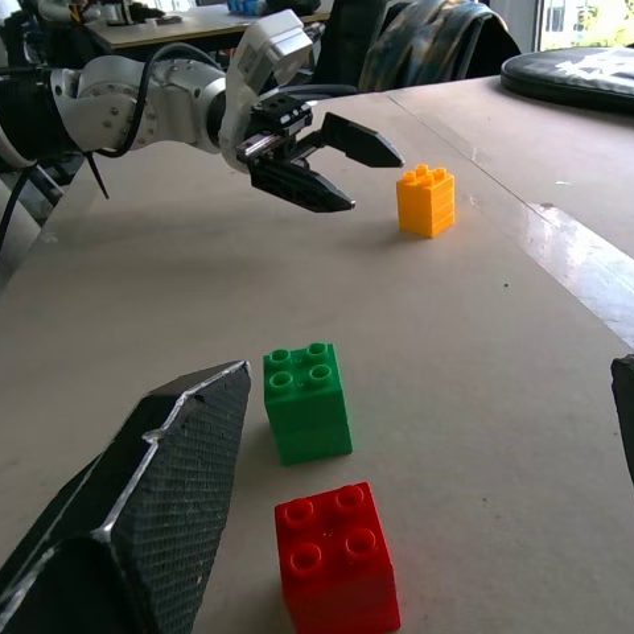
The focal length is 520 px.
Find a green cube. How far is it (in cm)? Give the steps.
Position in the image: (304, 390)
Edges: (294, 350), (315, 459)
Apparent size = √((315 - 294)² + (459 - 350)²) = 111 px
Physical size ≈ 4.7 cm
Depth = focal length × physical size / apparent size = 520 × 4.7 / 111 = 22.0 cm
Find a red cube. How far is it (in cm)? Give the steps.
Position in the image: (338, 587)
Edges: (281, 571), (389, 555)
Apparent size = √((389 - 281)² + (571 - 555)²) = 109 px
Physical size ≈ 3.1 cm
Depth = focal length × physical size / apparent size = 520 × 3.1 / 109 = 14.8 cm
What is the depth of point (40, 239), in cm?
41.5
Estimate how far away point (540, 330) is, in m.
0.275
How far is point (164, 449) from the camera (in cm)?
6.8
